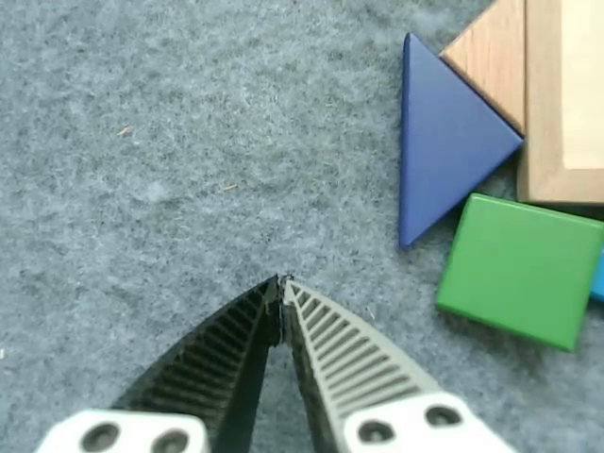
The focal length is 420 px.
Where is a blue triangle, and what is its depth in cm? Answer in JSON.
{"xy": [456, 139], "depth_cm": 12.3}
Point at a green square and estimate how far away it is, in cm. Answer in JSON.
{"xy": [523, 260], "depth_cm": 11.5}
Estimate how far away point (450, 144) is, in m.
0.12
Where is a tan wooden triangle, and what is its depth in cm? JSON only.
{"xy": [485, 54], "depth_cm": 12.5}
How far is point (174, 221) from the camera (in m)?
0.14
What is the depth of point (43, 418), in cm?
13.7
